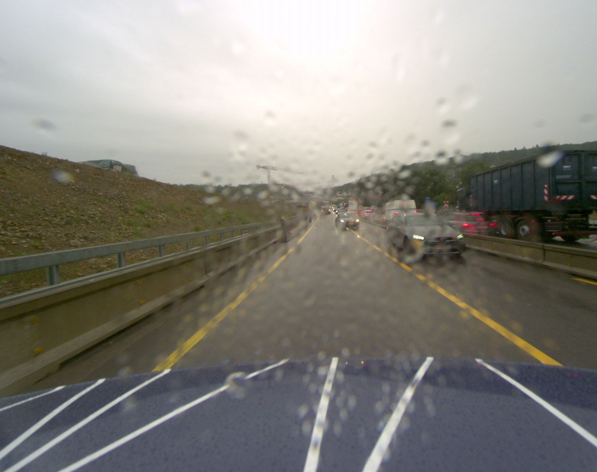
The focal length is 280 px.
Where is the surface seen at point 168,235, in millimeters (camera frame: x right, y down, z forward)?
(-6265, -80, 15059)

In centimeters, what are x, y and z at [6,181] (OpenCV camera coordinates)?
(-1063, -208, 1190)

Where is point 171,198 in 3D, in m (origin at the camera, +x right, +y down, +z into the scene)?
(-10.03, -3.17, 24.38)

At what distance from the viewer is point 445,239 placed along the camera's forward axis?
9265mm

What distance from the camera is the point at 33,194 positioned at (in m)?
12.1

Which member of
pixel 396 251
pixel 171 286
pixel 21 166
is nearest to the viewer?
pixel 171 286

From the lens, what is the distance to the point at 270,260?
10.6m

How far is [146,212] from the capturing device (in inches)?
657

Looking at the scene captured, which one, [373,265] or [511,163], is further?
[511,163]

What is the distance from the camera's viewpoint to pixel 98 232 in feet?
38.6

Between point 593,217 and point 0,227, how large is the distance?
1952 cm

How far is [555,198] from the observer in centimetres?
951

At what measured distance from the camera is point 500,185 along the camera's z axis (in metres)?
13.1

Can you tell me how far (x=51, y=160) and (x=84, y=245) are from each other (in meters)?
10.0

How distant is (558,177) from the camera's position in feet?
31.1

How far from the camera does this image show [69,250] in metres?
9.34

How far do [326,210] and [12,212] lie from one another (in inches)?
2696

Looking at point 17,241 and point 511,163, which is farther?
point 511,163

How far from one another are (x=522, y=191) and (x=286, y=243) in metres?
12.0

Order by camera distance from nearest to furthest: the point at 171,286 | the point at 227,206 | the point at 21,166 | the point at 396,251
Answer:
the point at 171,286, the point at 396,251, the point at 21,166, the point at 227,206

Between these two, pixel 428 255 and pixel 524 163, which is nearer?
pixel 428 255

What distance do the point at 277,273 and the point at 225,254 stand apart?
1600 mm

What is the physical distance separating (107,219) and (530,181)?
60.8ft
